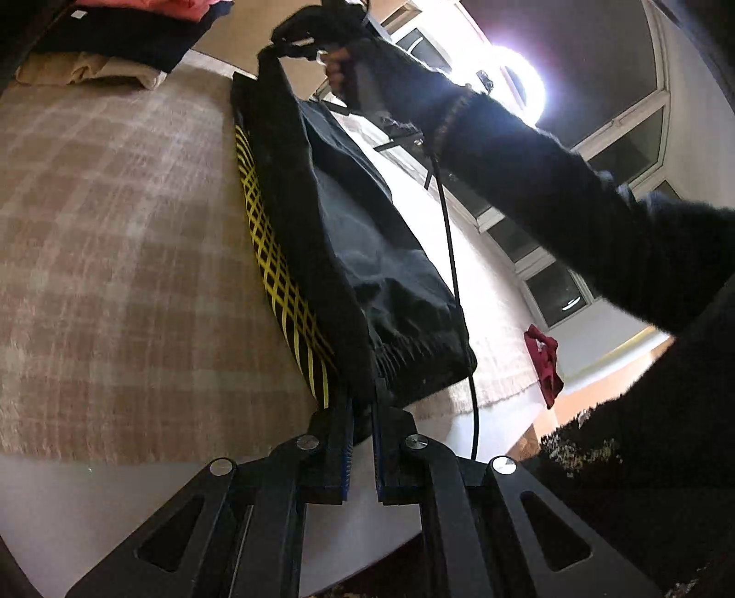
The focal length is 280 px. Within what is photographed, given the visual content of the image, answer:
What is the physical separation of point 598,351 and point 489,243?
0.856 meters

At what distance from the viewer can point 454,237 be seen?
655 millimetres

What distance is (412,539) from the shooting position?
14.0cm

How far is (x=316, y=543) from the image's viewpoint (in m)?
0.106

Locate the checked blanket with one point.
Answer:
(115, 230)

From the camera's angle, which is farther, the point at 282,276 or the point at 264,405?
the point at 282,276

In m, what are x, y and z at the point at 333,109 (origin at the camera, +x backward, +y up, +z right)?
(-0.500, 0.434, -0.060)

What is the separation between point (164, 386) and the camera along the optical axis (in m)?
0.099

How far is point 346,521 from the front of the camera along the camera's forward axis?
124 mm

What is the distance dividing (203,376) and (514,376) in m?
0.524

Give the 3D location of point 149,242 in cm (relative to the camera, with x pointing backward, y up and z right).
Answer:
(-12.1, 3.7, -11.7)

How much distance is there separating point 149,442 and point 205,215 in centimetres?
14.0

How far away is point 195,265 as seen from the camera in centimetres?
13.9

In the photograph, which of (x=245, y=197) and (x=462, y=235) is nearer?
(x=245, y=197)

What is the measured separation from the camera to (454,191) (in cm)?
98.9

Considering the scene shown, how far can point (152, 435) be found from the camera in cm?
8.4

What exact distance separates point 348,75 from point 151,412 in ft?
1.005

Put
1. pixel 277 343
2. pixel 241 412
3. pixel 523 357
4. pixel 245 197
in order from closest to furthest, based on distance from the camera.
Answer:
pixel 241 412 < pixel 277 343 < pixel 245 197 < pixel 523 357
